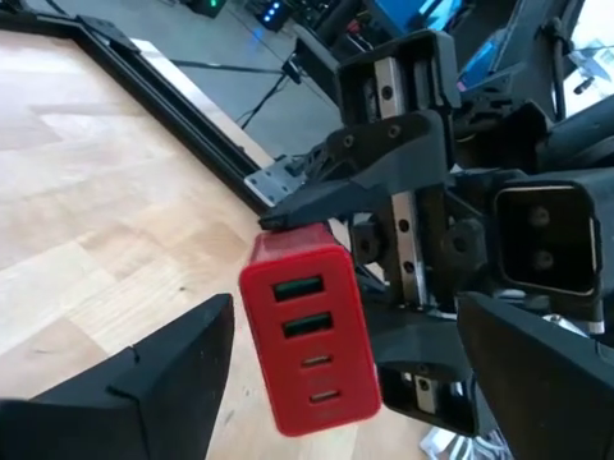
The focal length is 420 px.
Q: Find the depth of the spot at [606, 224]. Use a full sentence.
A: The spot at [606, 224] appears at a camera distance of 14.8 centimetres.
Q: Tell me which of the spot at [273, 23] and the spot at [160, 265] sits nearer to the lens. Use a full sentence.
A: The nearer to the camera, of the spot at [273, 23] and the spot at [160, 265], is the spot at [160, 265].
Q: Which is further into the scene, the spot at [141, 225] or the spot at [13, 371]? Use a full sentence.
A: Of the spot at [141, 225] and the spot at [13, 371], the one farther from the camera is the spot at [141, 225].
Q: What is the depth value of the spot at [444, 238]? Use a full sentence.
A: In camera coordinates, the spot at [444, 238] has a depth of 18.0 centimetres.
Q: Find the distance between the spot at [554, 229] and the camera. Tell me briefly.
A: The spot at [554, 229] is at a depth of 16.1 centimetres.
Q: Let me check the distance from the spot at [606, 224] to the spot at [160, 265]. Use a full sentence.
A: The estimated distance from the spot at [160, 265] to the spot at [606, 224] is 31.0 centimetres.
